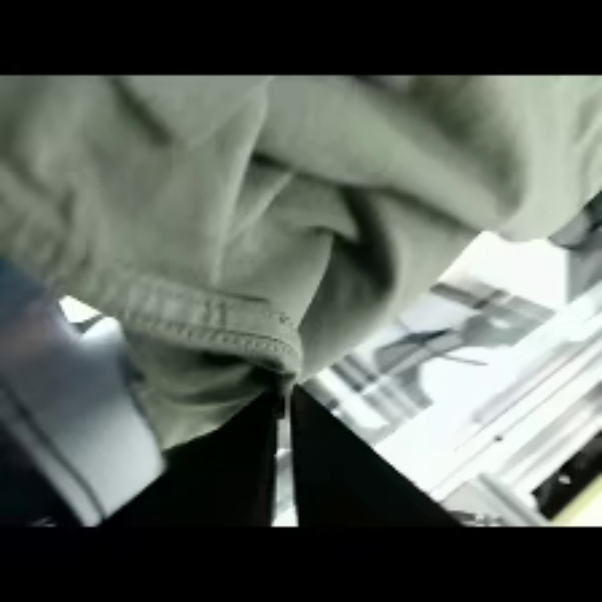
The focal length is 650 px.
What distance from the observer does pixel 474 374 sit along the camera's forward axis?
0.387 metres

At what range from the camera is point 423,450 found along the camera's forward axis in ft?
1.329

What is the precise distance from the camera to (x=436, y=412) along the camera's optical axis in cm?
38.5

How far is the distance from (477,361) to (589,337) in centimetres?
14.7

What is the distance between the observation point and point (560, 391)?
1.629 feet

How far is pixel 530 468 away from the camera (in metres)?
0.581

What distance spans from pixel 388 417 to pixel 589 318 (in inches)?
7.66

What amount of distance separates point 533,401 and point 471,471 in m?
0.070

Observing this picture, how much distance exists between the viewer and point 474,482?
466 millimetres

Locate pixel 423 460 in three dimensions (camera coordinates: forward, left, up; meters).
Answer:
(0.415, -0.092, -0.096)

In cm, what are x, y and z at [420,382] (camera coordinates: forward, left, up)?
(35.1, -7.6, -3.9)

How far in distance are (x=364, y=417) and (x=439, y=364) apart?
5.4 centimetres

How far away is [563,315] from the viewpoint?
41.9cm

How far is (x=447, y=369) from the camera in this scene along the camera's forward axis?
36.1 cm

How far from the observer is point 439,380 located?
363 millimetres

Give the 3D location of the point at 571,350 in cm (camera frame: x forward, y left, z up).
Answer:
(46.6, -21.0, -2.8)
